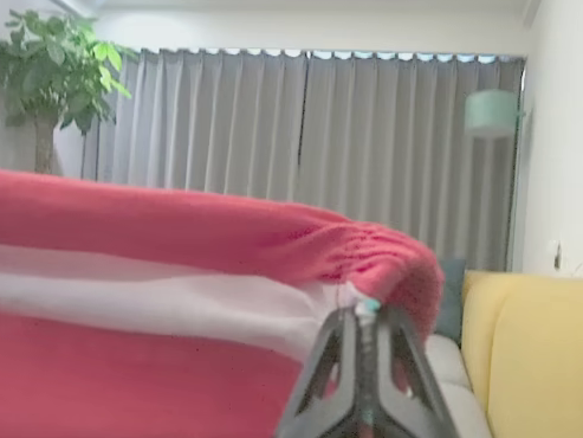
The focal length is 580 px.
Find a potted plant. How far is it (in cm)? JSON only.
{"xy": [53, 66], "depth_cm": 316.2}
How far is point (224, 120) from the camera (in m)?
4.02
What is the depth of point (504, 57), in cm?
381.7
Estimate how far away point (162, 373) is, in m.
0.12
